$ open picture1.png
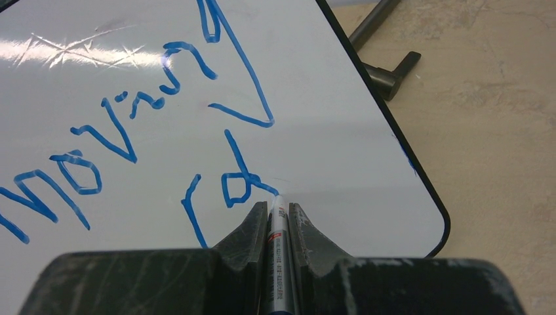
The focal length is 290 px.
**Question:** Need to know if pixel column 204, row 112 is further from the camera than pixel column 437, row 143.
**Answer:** No.

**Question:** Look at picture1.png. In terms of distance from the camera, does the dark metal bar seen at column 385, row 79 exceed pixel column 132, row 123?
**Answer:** Yes.

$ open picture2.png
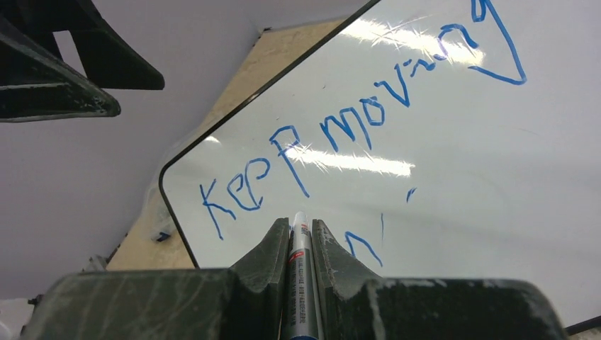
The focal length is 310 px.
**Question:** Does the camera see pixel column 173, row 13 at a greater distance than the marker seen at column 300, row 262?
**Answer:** Yes.

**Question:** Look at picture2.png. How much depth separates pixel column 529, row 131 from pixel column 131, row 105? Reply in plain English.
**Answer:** 48.7 cm farther.

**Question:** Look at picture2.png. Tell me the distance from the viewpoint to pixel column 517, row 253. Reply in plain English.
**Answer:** 22.8 cm from the camera.

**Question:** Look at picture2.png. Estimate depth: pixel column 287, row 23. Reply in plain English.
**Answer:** 80.4 cm, roughly.

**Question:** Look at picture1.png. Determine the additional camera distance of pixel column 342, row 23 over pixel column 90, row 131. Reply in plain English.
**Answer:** Just about 24.9 cm.

